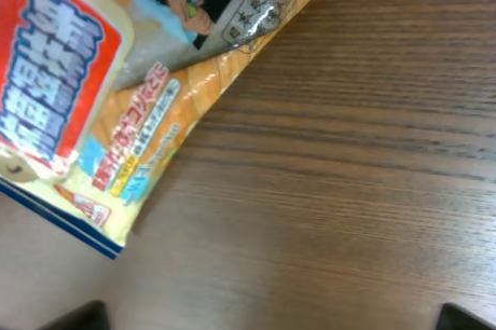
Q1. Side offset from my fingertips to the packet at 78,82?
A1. Left: 8.0 cm.

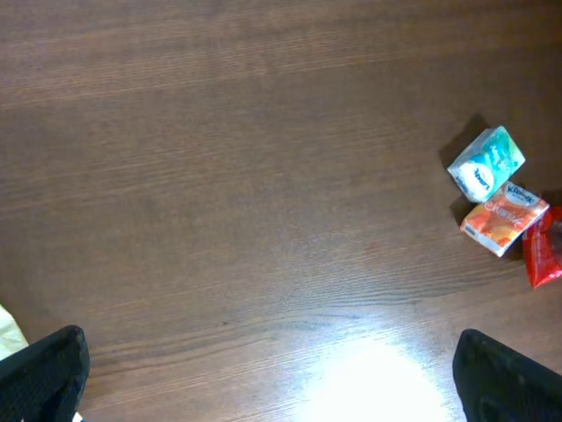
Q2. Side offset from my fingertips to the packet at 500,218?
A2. Right: 25.2 cm.

